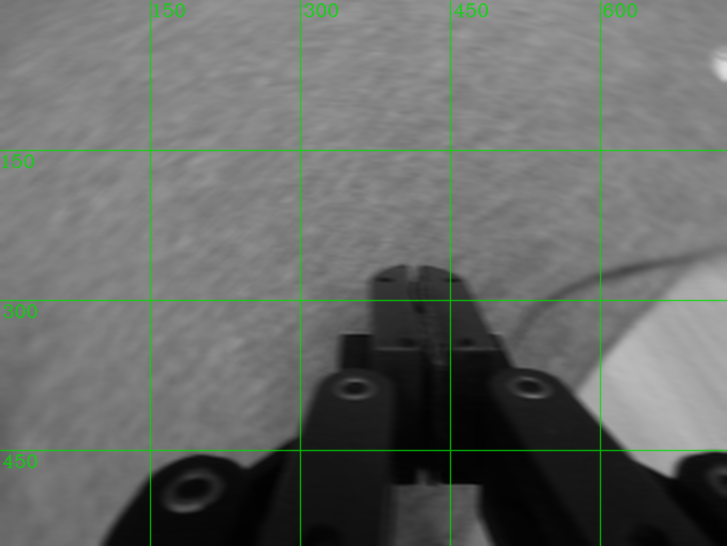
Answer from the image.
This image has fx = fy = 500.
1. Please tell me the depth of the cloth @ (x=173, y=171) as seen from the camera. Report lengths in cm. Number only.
12
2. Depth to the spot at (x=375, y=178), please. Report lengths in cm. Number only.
12
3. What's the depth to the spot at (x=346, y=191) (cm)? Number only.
12
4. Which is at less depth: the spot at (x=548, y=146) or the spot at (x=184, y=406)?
spot at (x=184, y=406)
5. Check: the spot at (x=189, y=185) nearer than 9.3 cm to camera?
No
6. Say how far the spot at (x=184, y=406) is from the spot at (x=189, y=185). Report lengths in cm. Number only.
5
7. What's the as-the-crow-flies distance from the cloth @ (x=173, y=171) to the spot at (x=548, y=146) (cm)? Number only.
9
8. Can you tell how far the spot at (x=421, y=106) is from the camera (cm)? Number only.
13
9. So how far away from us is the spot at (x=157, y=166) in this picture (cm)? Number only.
12
